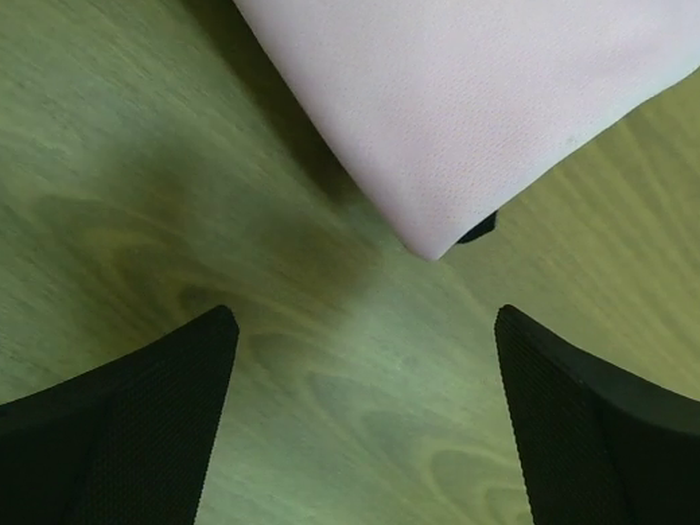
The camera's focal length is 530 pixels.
proximity winner pixel 8,299 vs pixel 661,156: pixel 8,299
measured depth of pixel 543,213 (millimetres): 209
Euclidean pixel 543,213–pixel 652,326 (millimetres): 89
front-most of pixel 73,160, pixel 496,295: pixel 73,160
depth reading for pixel 540,187 (millimetres): 206
range to pixel 652,326 (millimetres): 241
